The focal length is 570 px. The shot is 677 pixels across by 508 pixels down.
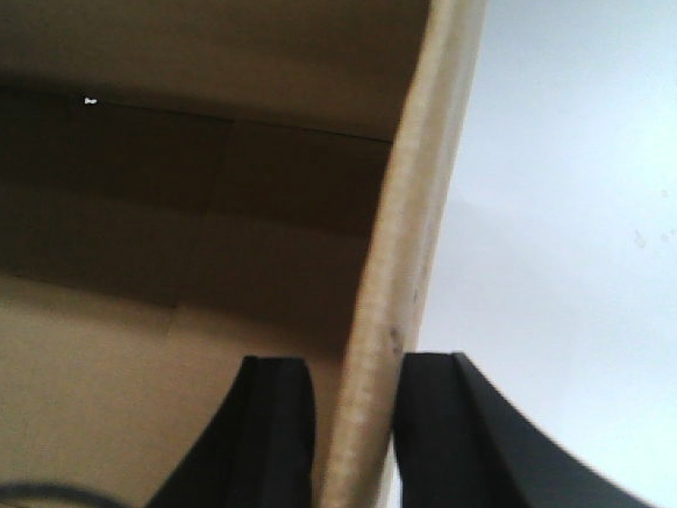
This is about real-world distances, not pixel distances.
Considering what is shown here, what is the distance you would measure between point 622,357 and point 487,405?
327 millimetres

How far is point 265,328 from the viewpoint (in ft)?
1.151

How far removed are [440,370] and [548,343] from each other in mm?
301

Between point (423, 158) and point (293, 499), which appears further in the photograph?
point (423, 158)

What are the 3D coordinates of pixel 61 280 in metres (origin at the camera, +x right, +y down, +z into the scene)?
(-0.183, 0.018, 0.386)

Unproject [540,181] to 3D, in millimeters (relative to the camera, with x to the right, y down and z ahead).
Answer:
(141, -51, 401)

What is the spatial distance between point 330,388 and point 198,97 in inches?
7.89

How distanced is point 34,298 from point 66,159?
0.343ft

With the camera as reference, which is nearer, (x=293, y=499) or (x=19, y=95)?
(x=293, y=499)

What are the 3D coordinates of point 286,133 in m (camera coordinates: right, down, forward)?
(-0.036, -0.084, 0.395)

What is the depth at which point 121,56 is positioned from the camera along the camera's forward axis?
33.0 centimetres

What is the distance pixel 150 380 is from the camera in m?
0.351

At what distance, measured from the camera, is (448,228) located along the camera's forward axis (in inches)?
15.82

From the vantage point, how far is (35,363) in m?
0.365

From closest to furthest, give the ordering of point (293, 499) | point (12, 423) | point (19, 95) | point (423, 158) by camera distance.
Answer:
1. point (293, 499)
2. point (423, 158)
3. point (12, 423)
4. point (19, 95)

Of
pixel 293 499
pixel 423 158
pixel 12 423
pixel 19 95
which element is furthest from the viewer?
pixel 19 95

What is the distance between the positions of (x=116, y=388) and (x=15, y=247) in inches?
5.29

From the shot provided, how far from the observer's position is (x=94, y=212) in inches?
15.82

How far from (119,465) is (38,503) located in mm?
47

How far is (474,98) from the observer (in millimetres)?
417

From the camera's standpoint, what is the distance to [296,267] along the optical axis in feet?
1.186

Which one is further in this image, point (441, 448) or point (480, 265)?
point (480, 265)

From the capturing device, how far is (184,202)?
39.3 cm
